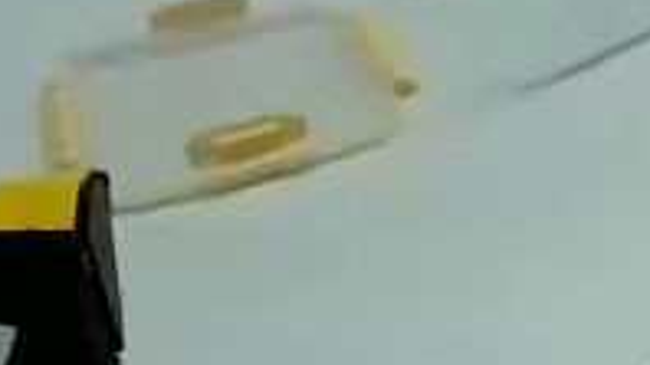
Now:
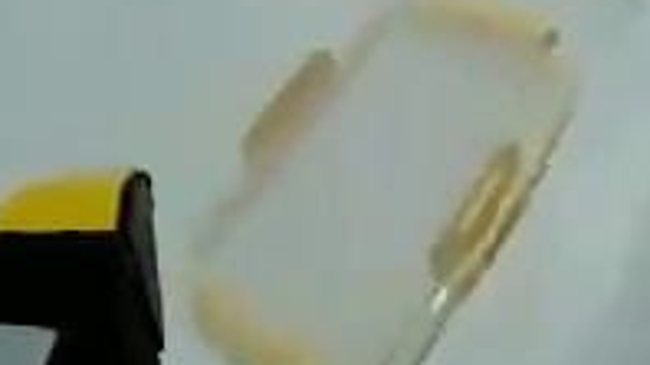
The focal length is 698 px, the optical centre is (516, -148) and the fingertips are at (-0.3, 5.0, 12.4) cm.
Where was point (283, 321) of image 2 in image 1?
[89, 132]
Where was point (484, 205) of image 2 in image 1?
[246, 139]
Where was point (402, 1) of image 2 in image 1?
[337, 12]
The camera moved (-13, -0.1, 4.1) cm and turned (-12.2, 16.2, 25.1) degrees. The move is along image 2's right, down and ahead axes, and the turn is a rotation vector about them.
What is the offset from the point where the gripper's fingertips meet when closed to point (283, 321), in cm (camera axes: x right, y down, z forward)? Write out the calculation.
Match in image 1: (89, 132)
Lens distortion: too large to triangulate
Depth ~ 21.7 cm
Right of the camera ~ -9.1 cm
Down from the camera ~ 18.3 cm
Offset = (right, down, depth) - fingertips = (-9.1, 18.3, 21.7) - (-0.3, 5.0, 12.4) = (-8.8, 13.3, 9.3) cm
Between the fingers? no
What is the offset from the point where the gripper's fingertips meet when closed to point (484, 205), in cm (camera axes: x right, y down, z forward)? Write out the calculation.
Match in image 1: (246, 139)
Lens distortion: significant, but it mostly cancels in the depth
With the camera's turn undone = (246, 139) rotated by (12.2, -16.2, -25.1) degrees = (160, 138)
Disparity in x = 160 - 484 = -324 px
Pixels from centre = 160 - 516 = -356 px
Depth = (focal length * move right - pixels from centre * move ahead) / disparity = (698 * (-13) - (-356) * 4.1) / (-324) = (-9074 - (-1459.6)) / (-324) = -7614.4 / (-324) = 23.5 cm
Right of the camera ~ -1.2 cm
Down from the camera ~ 13.1 cm
Offset = (right, down, depth) - fingertips = (-1.2, 13.1, 23.5) - (-0.3, 5.0, 12.4) = (-0.9, 8.1, 11.1) cm
Between the fingers? no
